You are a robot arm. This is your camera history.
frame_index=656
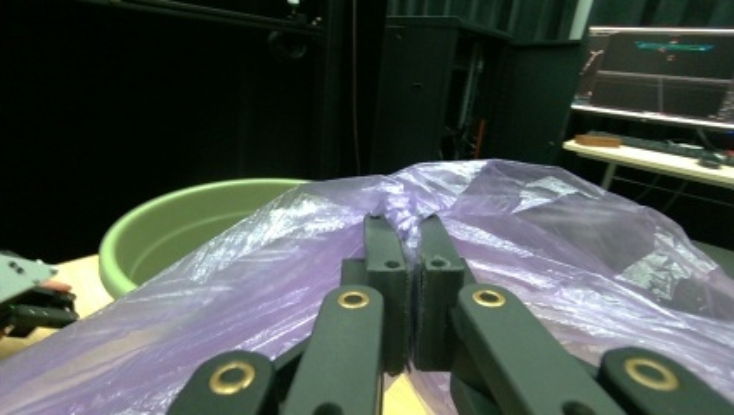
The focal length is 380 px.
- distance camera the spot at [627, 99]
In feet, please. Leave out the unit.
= 5
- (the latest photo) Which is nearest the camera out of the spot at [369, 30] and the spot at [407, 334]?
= spot at [407, 334]
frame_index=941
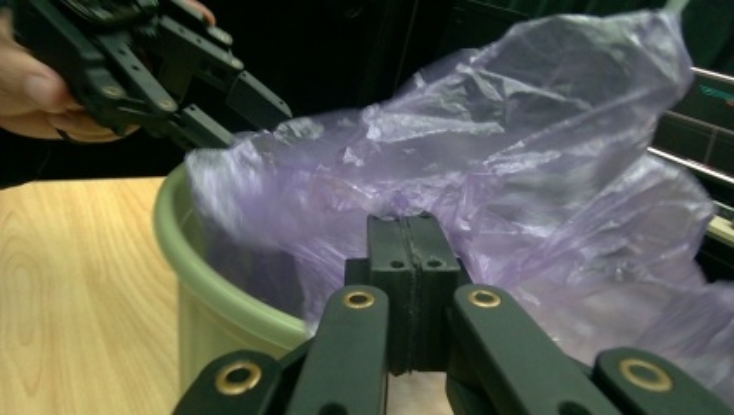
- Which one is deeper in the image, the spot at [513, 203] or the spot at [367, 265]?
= spot at [513, 203]
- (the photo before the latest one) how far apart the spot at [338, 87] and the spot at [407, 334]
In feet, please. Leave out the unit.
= 5
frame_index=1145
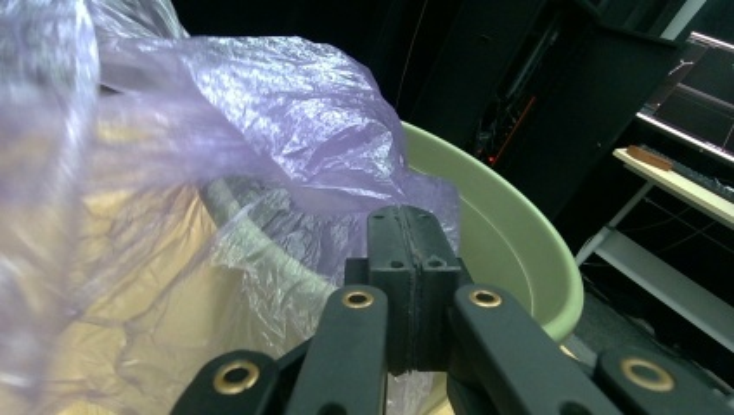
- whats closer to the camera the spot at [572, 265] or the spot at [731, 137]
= spot at [572, 265]
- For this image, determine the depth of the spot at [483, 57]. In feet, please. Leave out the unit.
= 5
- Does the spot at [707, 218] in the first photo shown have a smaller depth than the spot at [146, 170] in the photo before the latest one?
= No
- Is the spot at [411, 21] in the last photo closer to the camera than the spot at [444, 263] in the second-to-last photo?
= No
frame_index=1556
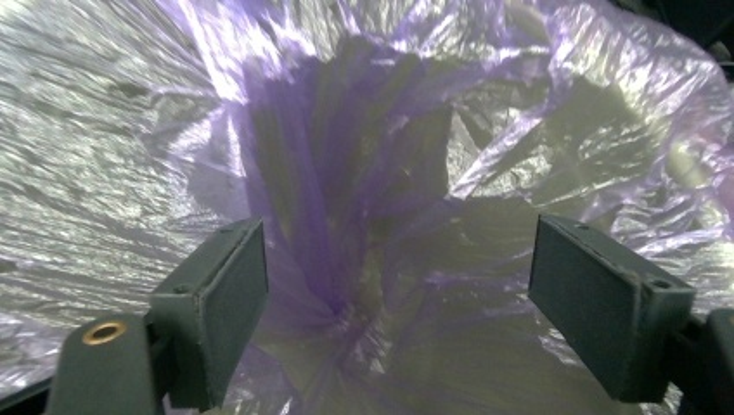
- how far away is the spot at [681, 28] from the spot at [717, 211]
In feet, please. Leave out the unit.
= 6
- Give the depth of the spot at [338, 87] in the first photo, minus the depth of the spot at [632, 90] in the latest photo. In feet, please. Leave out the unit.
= 5
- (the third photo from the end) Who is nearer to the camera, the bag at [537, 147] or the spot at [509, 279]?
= spot at [509, 279]
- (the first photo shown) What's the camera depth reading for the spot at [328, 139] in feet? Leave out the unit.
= 6
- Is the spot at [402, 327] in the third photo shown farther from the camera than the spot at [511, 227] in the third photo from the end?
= No
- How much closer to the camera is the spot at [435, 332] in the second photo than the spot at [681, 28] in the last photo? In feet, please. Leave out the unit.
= 4
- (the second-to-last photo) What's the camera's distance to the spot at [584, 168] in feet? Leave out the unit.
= 5
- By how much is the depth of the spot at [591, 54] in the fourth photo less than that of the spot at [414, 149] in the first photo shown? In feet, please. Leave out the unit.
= 5
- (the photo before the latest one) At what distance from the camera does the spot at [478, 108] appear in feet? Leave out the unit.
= 5
